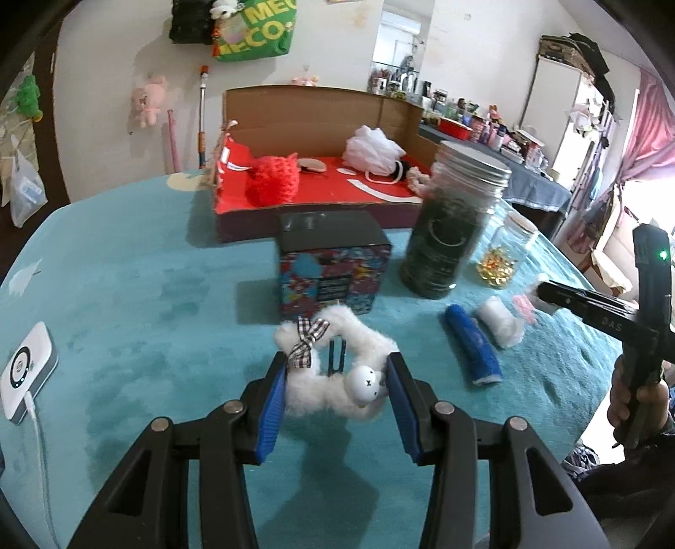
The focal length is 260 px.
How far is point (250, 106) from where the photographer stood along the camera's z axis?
0.33 m

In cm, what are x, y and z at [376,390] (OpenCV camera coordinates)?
(1.6, 4.0, 10.0)

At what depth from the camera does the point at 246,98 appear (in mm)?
315

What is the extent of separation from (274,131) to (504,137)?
4.817 ft

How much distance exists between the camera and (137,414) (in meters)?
0.11

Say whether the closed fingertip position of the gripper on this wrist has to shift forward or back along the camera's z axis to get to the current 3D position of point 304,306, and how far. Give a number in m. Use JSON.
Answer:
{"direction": "forward", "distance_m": 0.040}

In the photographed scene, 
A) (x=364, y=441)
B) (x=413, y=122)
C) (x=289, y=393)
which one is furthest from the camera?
(x=413, y=122)

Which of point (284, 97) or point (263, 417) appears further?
point (284, 97)

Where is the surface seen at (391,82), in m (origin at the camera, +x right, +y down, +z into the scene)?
(0.286, -1.132, 1.033)

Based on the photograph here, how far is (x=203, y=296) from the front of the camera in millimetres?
185

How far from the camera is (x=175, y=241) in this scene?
227 mm

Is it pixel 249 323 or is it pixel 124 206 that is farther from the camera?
pixel 124 206

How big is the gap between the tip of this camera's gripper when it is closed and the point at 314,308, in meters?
0.05

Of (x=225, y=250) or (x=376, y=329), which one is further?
(x=225, y=250)

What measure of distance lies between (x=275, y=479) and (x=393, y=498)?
65 millimetres

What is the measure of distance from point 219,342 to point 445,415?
14.6 centimetres

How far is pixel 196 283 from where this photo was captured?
0.19 metres

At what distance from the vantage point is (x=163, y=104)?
750mm

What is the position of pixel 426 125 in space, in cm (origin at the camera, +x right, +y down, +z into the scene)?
(44.0, -83.4, 103.4)

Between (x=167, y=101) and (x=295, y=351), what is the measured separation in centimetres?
137.3

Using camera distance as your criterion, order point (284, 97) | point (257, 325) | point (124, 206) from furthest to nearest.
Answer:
point (284, 97) > point (124, 206) > point (257, 325)

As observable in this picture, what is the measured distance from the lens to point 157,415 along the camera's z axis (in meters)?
0.12

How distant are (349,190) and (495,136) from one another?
1.33 m

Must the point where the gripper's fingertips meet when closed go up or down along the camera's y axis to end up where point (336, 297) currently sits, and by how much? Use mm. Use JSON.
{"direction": "up", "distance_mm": 32}

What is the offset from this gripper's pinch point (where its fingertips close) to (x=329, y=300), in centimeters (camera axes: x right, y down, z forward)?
(-0.6, -3.0, 4.3)

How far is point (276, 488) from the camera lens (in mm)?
104

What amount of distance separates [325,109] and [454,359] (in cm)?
43.7
